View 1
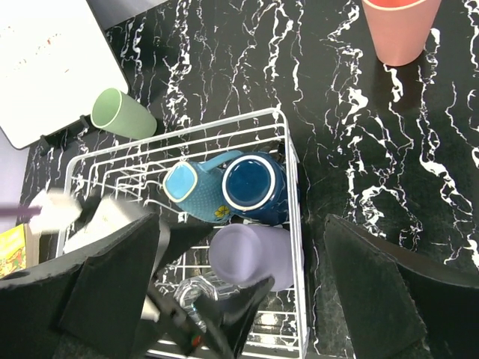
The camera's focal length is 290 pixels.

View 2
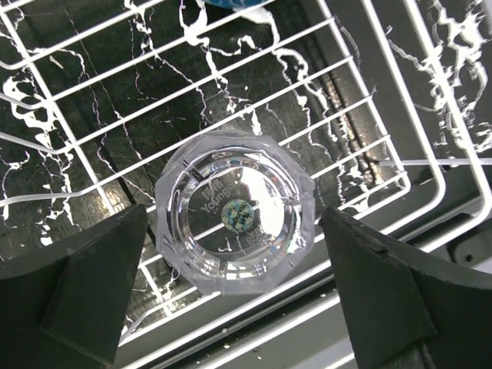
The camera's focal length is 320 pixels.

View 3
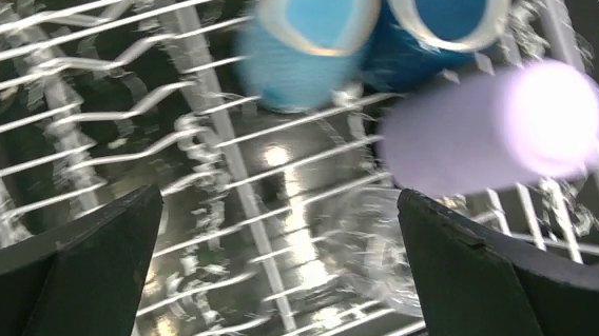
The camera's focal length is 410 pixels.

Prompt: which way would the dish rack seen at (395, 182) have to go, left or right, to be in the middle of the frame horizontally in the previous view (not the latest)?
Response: Left.

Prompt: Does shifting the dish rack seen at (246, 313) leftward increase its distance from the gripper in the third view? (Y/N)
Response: Y.

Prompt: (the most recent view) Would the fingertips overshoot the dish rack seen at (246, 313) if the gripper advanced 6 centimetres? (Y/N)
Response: Y.

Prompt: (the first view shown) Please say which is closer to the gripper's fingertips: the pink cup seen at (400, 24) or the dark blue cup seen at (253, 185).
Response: The dark blue cup.

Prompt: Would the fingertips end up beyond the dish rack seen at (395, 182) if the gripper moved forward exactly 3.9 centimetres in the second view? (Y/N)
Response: N.

